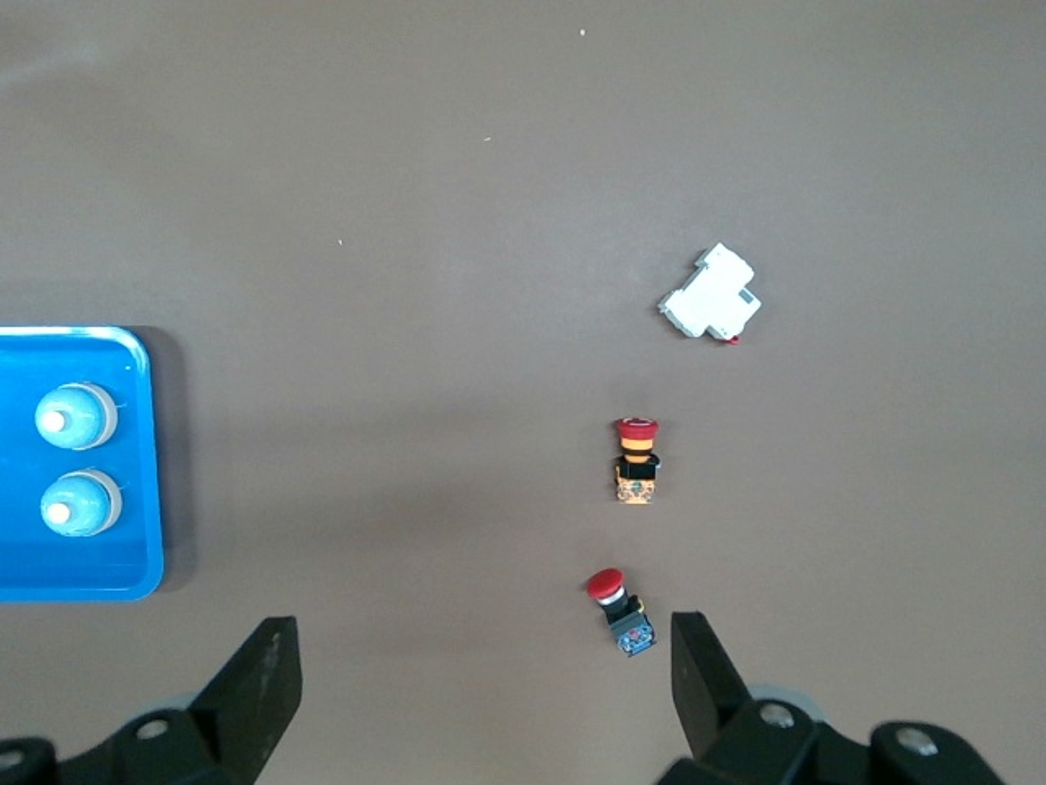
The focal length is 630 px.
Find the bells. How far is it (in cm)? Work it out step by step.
Position in the image: (75, 417)
Endpoints: (75, 383), (75, 450)
Apparent size = 450 − 383 = 67 px
True size ≈ 6.3 cm
Depth = focal length × true size / apparent size = 630 × 6.3 / 67 = 59.2 cm
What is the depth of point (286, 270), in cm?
59.7
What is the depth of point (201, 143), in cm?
58.5
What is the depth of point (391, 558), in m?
0.626
